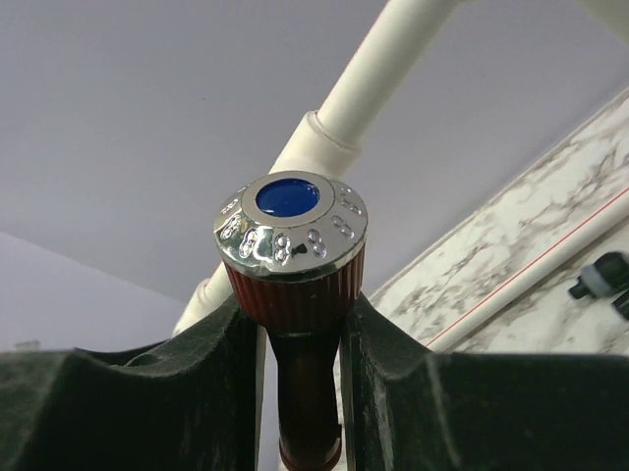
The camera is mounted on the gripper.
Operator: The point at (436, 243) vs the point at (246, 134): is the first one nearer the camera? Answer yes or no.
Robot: no
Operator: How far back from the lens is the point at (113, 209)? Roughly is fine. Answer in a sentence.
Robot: The point at (113, 209) sits about 30 in away.
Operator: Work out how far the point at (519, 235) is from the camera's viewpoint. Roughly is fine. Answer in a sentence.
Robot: Its depth is about 22 in.
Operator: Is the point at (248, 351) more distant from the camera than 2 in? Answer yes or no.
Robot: yes
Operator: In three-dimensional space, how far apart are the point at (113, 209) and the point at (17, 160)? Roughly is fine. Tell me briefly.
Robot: About 7 in.
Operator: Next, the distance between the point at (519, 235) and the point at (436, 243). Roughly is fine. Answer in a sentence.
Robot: I'd say 8 in.
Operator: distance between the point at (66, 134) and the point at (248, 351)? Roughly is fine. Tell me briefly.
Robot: approx 28 in
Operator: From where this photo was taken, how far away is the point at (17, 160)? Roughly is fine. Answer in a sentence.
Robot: That's 28 in.
